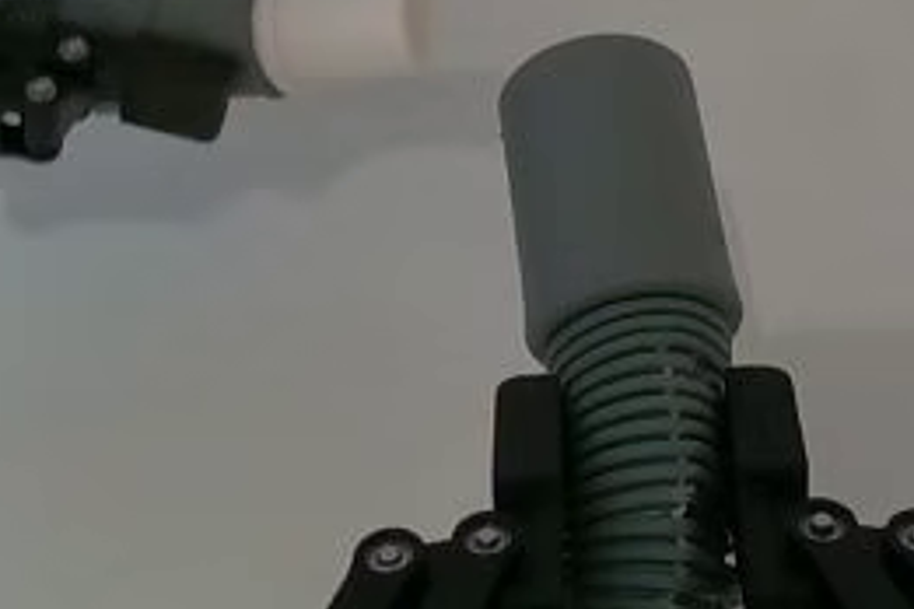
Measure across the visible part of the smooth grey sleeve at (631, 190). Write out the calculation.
Physical size ≈ 2.6 cm
Endpoints: (513, 205), (711, 180)
Size in the image = √((711 − 513)² + (205 − 180)²) = 200 px
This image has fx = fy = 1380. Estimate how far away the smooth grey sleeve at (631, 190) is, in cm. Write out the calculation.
Distance = focal length × physical size ÷ size in the image = 1380 × 2.6 ÷ 200 = 17.9 cm
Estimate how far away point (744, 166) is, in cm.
32.0
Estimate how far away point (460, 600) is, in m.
0.14
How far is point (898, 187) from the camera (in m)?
0.31
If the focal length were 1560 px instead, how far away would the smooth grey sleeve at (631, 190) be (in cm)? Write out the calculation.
Distance = focal length × physical size ÷ size in the image = 1560 × 2.6 ÷ 200 = 20.3 cm
